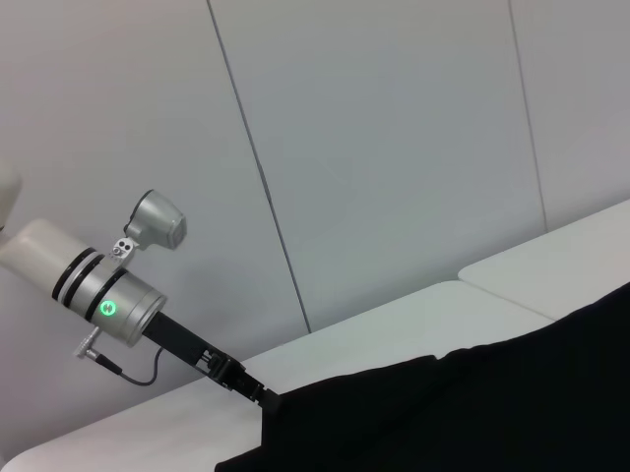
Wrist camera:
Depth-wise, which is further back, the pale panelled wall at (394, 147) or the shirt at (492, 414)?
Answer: the pale panelled wall
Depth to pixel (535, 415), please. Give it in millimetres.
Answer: about 488 millimetres
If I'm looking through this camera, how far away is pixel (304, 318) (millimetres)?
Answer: about 822 millimetres
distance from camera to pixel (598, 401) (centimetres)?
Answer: about 48.4 centimetres
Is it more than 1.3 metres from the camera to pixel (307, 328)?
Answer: no
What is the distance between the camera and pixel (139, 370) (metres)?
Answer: about 0.755 metres
